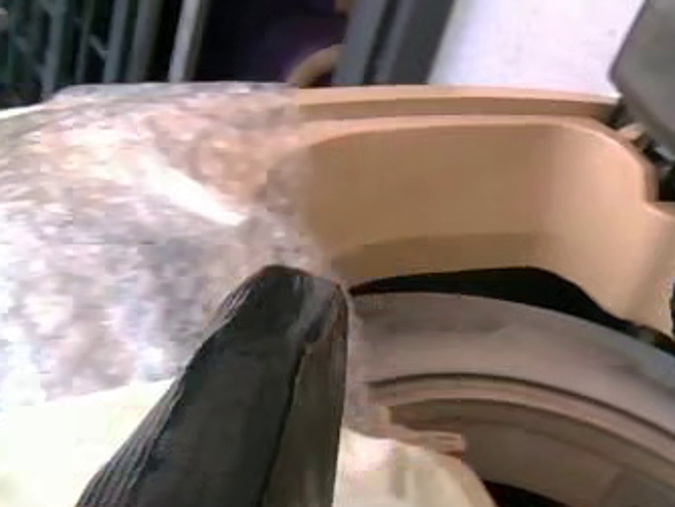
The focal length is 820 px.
[INFO] the surface at (546,116) z-depth: 44.9 centimetres
[INFO] viewer distance to the surface at (518,79): 74.1 centimetres
[INFO] z offset the surface at (95,259) from the surface at (316,324): 12.9 centimetres
